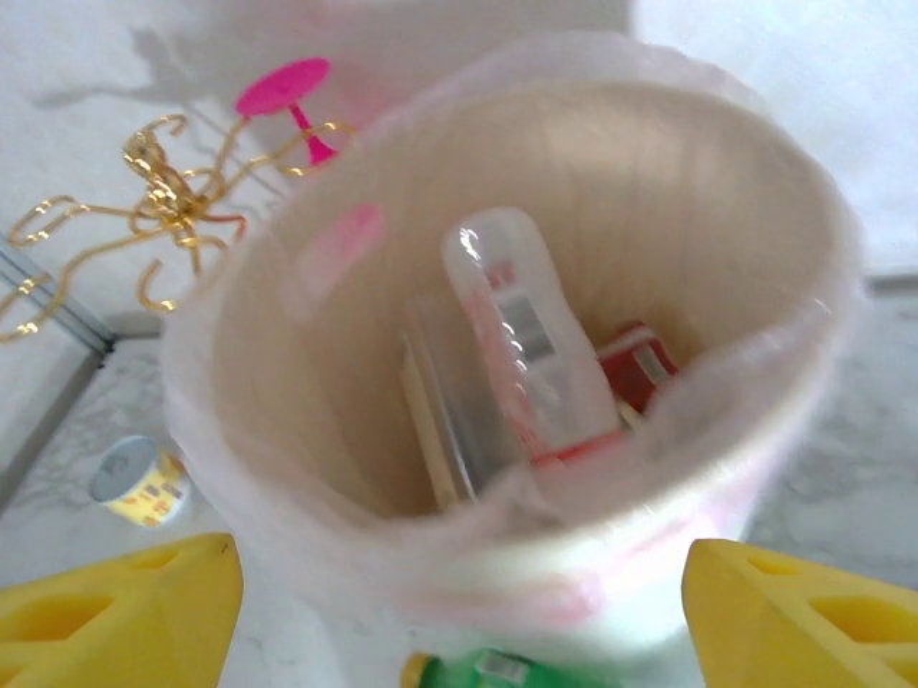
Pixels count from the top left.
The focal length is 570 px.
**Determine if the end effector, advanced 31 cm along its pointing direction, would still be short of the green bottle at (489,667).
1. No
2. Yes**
1

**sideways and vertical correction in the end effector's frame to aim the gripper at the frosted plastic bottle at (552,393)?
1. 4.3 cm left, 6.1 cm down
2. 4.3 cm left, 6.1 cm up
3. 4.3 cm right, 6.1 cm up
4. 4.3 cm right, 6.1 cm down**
4

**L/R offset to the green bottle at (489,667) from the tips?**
1.7 cm right.

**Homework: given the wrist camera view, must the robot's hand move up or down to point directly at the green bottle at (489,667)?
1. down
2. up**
1

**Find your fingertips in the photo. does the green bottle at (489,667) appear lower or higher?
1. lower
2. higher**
1

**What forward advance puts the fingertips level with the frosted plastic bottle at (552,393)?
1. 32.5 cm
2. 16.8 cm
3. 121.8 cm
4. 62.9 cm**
2

